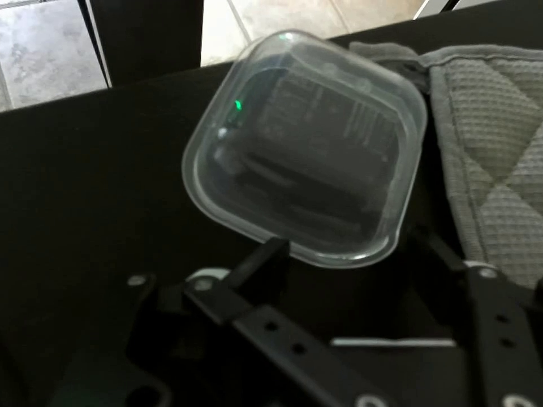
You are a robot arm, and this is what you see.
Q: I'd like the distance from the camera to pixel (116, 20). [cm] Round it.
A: about 34 centimeters
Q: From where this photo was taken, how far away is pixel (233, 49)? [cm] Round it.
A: about 106 centimeters
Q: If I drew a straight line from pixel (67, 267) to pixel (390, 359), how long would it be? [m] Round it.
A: about 0.11 meters
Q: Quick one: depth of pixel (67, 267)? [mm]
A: about 146 millimeters
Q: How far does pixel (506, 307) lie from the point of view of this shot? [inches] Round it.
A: about 4 inches
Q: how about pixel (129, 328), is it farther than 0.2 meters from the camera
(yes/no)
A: no
